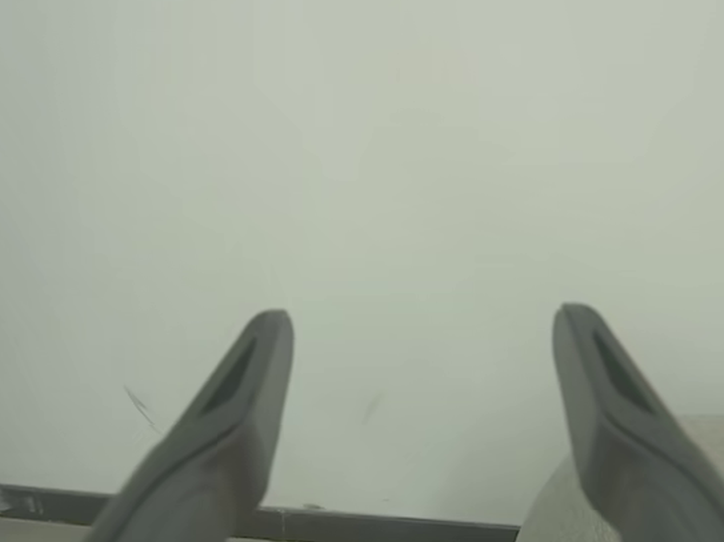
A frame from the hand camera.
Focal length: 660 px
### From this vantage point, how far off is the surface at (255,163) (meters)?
The surface at (255,163) lies at roughly 0.665 m from the camera.

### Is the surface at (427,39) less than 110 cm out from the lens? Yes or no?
yes

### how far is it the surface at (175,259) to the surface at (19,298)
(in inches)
The surface at (19,298) lies at a distance from the surface at (175,259) of about 7.8 in.

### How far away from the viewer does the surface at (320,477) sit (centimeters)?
In this image, the depth of the surface at (320,477) is roughly 77.5 cm.

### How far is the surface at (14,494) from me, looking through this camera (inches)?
From where the picture was taken, the surface at (14,494) is about 33.2 in away.

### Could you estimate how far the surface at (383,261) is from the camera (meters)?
The distance from the camera to the surface at (383,261) is 0.676 m.

